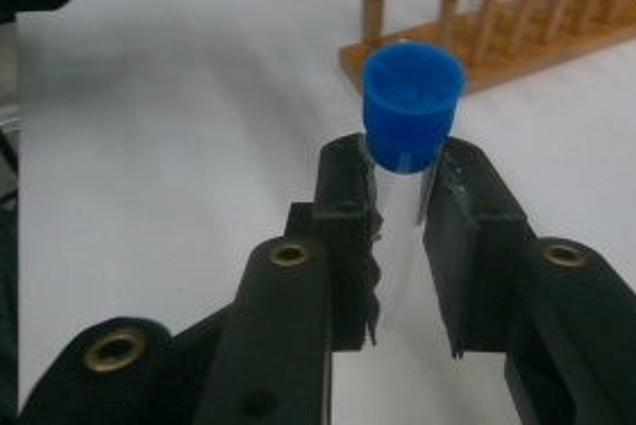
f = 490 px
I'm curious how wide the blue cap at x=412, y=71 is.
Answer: 1.2 cm
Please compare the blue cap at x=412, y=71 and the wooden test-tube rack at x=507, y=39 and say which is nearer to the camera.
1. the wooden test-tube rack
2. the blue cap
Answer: 2
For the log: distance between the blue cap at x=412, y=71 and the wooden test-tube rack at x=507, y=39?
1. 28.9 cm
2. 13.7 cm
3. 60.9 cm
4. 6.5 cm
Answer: 1
